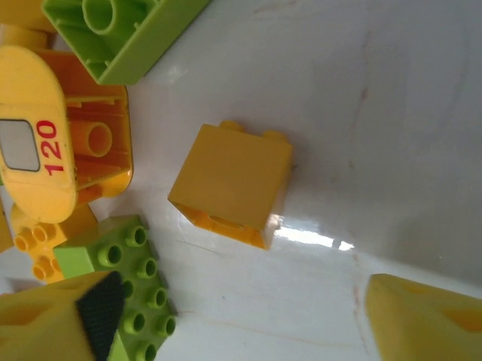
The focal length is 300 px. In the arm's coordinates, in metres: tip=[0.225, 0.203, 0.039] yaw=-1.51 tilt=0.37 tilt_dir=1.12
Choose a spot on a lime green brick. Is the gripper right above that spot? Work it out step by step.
Lime green brick: pixel (116, 244)
Where the gripper would land: (265, 245)
Gap right in the picture ≈ -0.058 m
Gap up in the picture ≈ 0.000 m
Picture right, in the arm's axes = (cos(yaw), sin(yaw)) = (cos(-1.51), sin(-1.51)) = (0.061, -0.998)
Picture up, in the arm's axes = (-sin(yaw), cos(yaw)) = (0.998, 0.061)
Move = gap right * picture right + gap up * picture up = -0.058 * (0.061, -0.998) + 0.000 * (0.998, 0.061) = (-0.004, 0.058) m
Goal = tip + move = (0.225, 0.203) + (-0.004, 0.058) = (0.221, 0.261) m
Length of the move = sqrt((-0.004)^2 + 0.058^2) = 0.058 m
Lined up (within 0.02 m)? 0.058 >= 0.02, so no
